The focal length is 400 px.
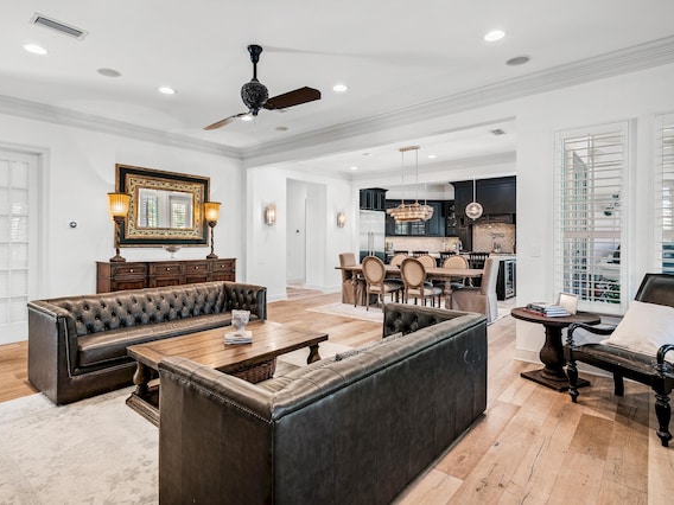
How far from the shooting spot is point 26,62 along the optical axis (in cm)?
371

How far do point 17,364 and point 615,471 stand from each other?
508 cm

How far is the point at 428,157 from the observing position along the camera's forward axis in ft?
25.0

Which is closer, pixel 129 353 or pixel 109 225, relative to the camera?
pixel 129 353

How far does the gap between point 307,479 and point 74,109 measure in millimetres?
5580

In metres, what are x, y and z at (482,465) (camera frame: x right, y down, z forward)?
(0.82, 1.20, 2.25)

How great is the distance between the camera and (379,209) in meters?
11.6

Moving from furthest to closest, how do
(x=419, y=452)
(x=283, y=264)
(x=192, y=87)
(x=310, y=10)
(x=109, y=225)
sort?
(x=283, y=264) → (x=109, y=225) → (x=192, y=87) → (x=310, y=10) → (x=419, y=452)

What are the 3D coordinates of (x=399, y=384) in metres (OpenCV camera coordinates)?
(0.29, 0.62, 1.87)

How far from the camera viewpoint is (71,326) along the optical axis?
304 centimetres

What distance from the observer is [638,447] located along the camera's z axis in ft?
8.01

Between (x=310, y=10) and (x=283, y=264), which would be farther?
(x=283, y=264)

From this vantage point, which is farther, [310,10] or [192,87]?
[192,87]

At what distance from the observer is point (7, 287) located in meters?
4.87

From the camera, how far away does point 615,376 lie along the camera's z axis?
3208 mm

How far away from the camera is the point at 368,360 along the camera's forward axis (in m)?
1.73

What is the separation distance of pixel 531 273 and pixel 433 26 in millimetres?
2478

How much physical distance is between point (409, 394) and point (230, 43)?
3.11 meters

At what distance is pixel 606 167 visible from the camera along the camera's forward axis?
3.67 meters

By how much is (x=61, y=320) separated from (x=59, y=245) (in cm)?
269

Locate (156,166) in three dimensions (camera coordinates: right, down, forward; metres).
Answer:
(-2.80, -1.33, 6.16)

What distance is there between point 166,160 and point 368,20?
4379 millimetres

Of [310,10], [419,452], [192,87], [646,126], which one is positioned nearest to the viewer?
[419,452]
